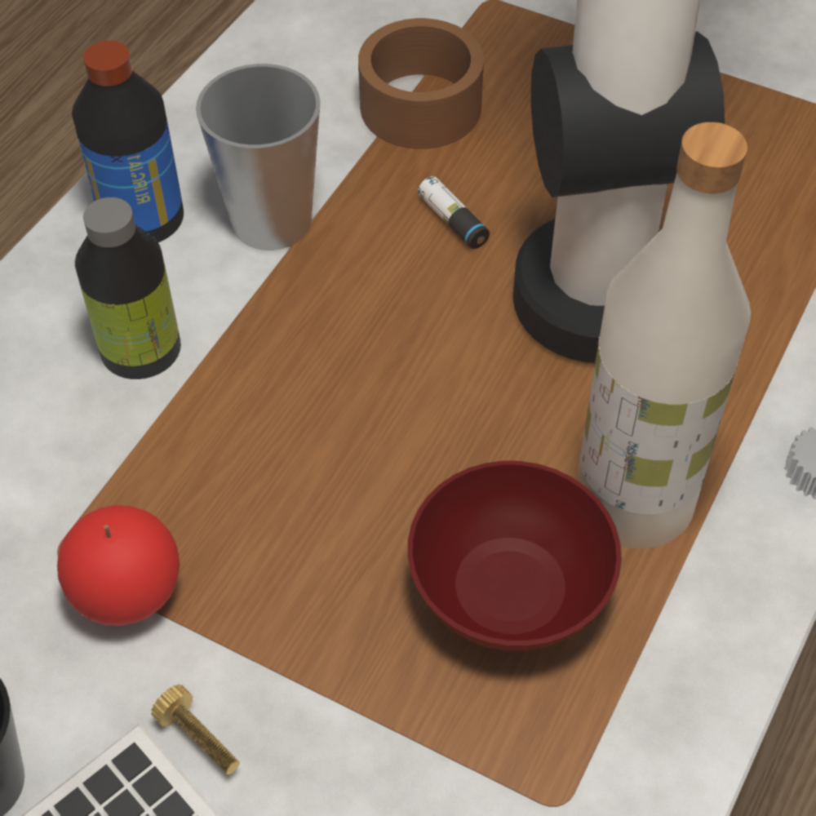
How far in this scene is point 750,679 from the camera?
830 mm

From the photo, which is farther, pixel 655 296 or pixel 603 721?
pixel 603 721

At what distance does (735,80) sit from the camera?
113.6 centimetres

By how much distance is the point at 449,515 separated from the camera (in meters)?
0.865

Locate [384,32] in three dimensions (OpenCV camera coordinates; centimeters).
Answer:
(-1.8, -29.0, 109.9)

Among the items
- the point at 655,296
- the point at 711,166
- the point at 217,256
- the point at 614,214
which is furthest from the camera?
the point at 217,256

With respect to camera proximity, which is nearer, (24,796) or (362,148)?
(24,796)

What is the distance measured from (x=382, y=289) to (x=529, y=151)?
17.8 centimetres

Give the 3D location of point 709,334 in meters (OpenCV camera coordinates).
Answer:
(0.153, -0.038, 0.724)

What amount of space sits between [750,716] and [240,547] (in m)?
0.320

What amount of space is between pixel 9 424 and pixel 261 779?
0.998 ft

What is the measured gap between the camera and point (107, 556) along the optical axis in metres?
0.806

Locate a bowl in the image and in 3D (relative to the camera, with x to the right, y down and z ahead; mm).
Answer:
[514,555], at (65, 90, 873)

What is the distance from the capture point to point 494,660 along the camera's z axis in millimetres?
836

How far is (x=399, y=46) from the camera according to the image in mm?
1114

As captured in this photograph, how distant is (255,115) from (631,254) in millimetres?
289

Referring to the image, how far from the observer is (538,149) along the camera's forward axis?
0.888 meters

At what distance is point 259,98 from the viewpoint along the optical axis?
99.9cm
